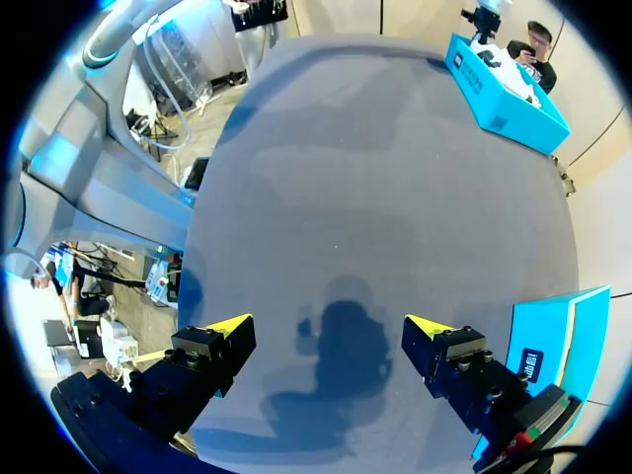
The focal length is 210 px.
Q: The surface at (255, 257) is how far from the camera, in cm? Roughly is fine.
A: Depth: 33 cm.
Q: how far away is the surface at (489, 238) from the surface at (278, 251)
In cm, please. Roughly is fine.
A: That's roughly 37 cm.
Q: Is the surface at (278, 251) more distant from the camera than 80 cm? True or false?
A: False
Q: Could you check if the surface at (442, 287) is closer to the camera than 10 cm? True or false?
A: False
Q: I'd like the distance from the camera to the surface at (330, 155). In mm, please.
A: Its depth is about 362 mm.
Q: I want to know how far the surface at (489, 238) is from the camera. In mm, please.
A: That's 295 mm.
